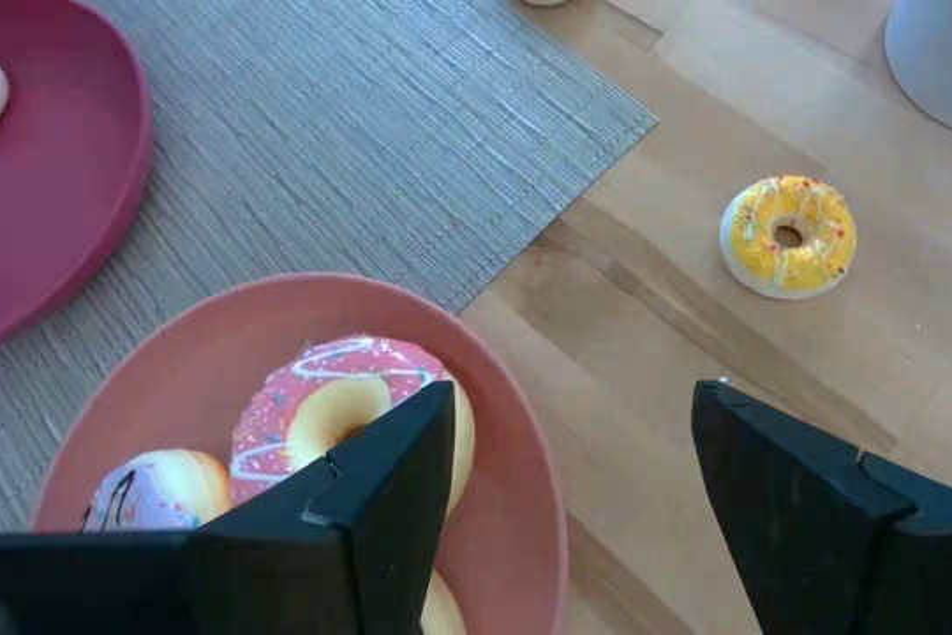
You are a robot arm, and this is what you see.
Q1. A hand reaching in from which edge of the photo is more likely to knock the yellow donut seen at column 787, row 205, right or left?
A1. right

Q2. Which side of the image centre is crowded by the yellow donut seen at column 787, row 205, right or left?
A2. right

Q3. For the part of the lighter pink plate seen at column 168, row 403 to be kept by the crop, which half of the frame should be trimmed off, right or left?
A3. right

